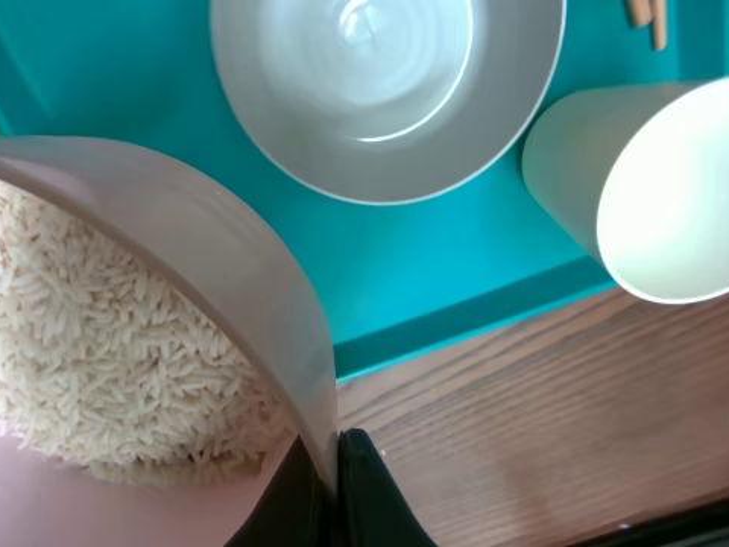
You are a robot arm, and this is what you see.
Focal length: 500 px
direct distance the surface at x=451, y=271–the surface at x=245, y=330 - 20.4 centimeters
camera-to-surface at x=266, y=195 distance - 23.1 centimeters
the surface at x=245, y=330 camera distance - 6.9 centimeters
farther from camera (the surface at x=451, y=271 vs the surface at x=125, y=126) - The surface at x=451, y=271
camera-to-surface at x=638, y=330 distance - 29.4 centimeters
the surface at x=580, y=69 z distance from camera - 22.5 centimeters
